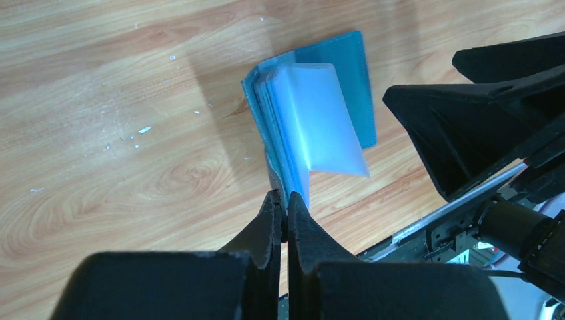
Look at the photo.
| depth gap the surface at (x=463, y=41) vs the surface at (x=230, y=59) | 7.4 cm |
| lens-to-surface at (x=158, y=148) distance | 21.0 cm |
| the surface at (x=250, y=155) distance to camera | 23.9 cm |
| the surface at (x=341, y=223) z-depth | 30.2 cm |
